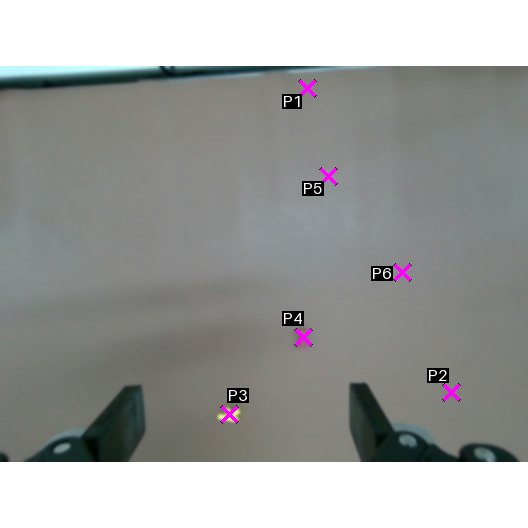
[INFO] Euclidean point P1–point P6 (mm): 348
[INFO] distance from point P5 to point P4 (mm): 274
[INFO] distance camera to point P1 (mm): 576
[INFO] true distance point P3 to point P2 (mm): 385
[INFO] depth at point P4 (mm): 585
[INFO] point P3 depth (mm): 583
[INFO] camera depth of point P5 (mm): 582
